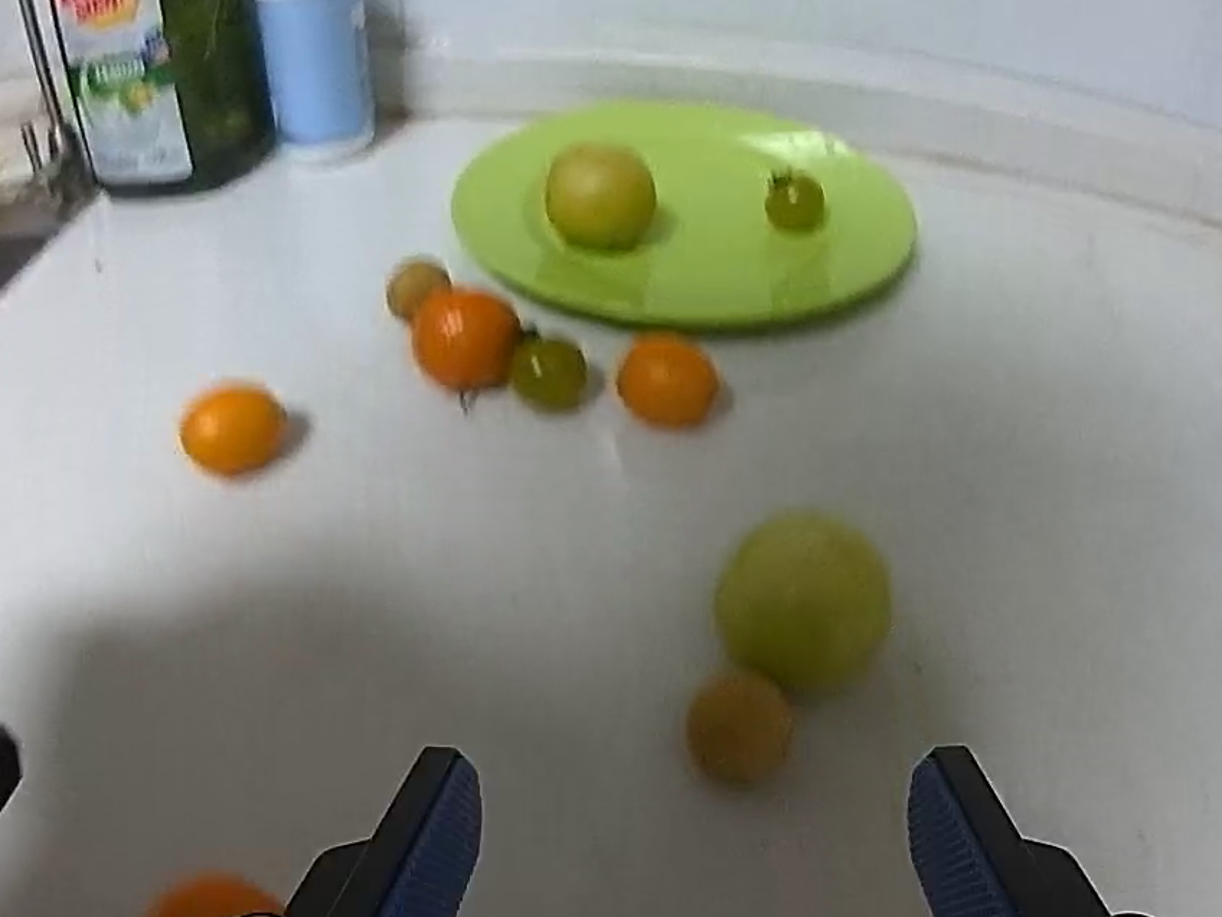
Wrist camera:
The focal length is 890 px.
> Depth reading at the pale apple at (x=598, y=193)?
36.7 centimeters
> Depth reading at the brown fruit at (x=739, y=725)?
22.1 centimeters
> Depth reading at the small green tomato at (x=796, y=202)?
40.4 centimeters
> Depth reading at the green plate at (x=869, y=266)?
38.2 centimeters
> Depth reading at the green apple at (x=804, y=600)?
22.9 centimeters
